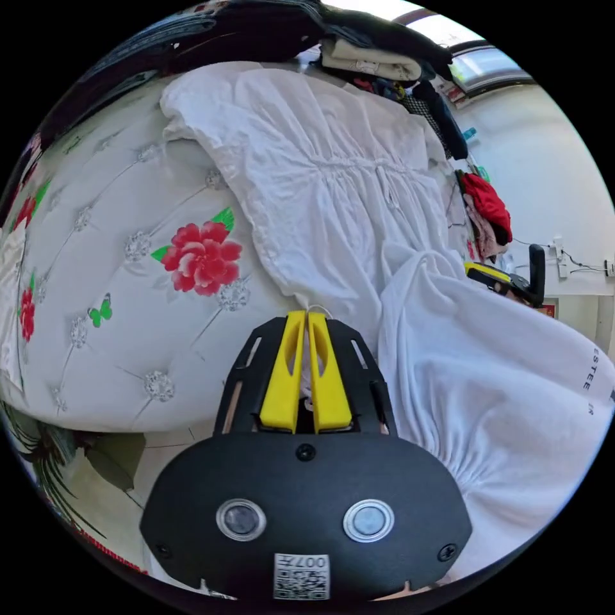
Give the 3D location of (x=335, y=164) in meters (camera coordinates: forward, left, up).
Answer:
(0.245, -0.042, 0.253)

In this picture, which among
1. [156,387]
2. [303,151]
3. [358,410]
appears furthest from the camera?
[303,151]

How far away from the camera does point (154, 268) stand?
15.5 centimetres

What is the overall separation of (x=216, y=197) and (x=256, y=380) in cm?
22.7

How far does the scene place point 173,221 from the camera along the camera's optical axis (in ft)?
0.533

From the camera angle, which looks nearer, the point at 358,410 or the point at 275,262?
the point at 358,410

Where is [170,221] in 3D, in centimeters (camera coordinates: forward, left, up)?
(16.1, 16.8, 11.1)

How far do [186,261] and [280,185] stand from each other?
0.502 feet

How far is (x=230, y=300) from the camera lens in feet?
0.629

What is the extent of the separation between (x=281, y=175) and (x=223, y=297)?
18.0cm

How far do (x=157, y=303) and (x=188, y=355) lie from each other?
0.069 m

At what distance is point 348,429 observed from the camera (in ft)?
0.203

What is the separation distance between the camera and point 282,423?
0.061m

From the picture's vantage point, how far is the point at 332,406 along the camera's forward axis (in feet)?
0.218

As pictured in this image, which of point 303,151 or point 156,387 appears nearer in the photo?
point 156,387

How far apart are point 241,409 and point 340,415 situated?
1.54 inches

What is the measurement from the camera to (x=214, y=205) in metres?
0.183

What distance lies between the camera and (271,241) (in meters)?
0.200

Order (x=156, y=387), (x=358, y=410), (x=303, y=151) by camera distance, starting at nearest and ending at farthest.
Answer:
1. (x=358, y=410)
2. (x=156, y=387)
3. (x=303, y=151)

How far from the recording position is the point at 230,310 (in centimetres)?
19.1

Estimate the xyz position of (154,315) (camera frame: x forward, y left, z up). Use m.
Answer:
(0.155, 0.173, -0.002)

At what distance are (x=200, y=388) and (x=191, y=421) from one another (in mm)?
49
